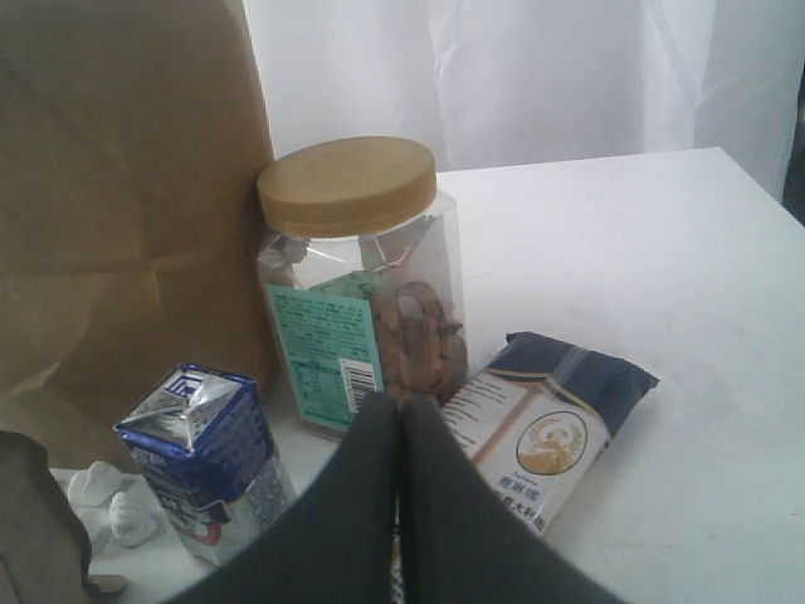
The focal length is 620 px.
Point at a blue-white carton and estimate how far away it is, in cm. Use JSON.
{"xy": [200, 461], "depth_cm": 25.7}
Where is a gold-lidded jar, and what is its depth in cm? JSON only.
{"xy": [357, 285], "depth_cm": 32.2}
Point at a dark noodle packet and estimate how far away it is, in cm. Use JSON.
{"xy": [546, 420], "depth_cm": 34.4}
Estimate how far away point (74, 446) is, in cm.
39.0
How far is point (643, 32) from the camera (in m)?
0.731
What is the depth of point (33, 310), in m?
0.338
